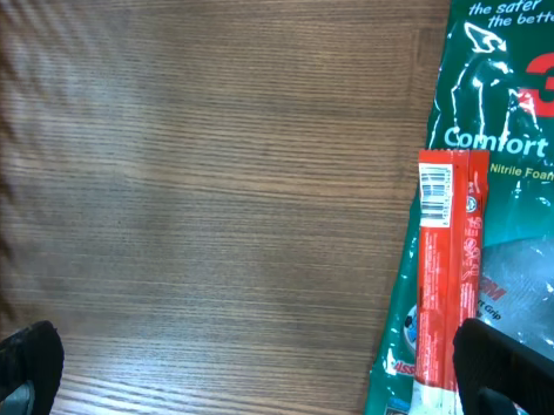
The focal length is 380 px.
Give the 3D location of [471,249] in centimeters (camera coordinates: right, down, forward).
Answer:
(9.6, 2.1, 19.3)

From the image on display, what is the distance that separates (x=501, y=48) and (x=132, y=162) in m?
0.20

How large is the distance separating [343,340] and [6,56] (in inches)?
10.31

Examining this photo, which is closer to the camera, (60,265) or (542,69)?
(542,69)

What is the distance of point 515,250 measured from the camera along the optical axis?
0.631ft

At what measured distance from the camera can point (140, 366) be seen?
0.750ft

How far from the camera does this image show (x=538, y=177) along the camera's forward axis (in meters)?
0.19

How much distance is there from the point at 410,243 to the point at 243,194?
0.313ft

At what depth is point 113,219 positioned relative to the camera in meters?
0.22

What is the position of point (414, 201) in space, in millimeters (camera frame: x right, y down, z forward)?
(73, -3, 207)

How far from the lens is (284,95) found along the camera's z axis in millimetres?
214

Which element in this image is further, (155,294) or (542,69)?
(155,294)

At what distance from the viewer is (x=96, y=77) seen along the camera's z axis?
21.9 cm

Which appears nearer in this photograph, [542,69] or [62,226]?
[542,69]

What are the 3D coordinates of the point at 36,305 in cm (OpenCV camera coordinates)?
(-15.0, 6.1, 22.9)

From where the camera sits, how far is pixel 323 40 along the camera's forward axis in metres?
0.21

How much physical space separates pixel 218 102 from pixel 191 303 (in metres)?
0.12

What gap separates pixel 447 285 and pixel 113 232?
0.19 metres

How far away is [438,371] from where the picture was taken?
0.649 feet

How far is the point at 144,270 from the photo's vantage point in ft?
0.74

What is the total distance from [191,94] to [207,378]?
0.17m
